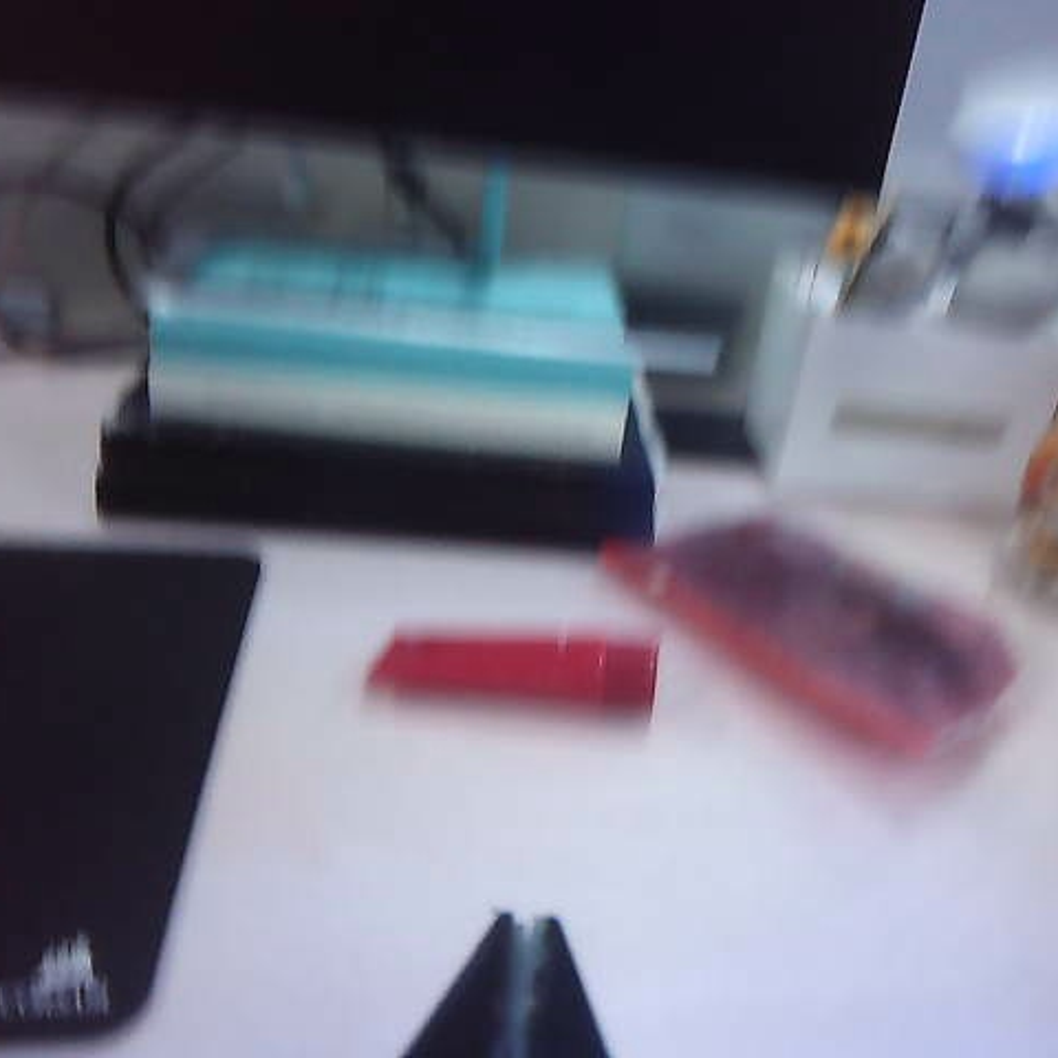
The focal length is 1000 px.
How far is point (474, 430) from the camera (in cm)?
56.1
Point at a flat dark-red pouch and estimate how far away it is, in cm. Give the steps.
Location: (827, 635)
Edges: (646, 547), (989, 714)
Span in the image = sqrt((989 - 646)^2 + (714 - 547)^2) = 381 px
Actual span ≈ 19.2 cm
Distance from the camera = focal length * actual span / span in the image = 1000 * 19.2 / 381 = 50.4 cm
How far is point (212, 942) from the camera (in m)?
0.320
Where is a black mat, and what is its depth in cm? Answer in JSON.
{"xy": [45, 772], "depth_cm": 36.6}
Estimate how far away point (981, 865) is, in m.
0.397
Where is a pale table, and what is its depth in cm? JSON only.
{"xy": [783, 884], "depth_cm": 37.3}
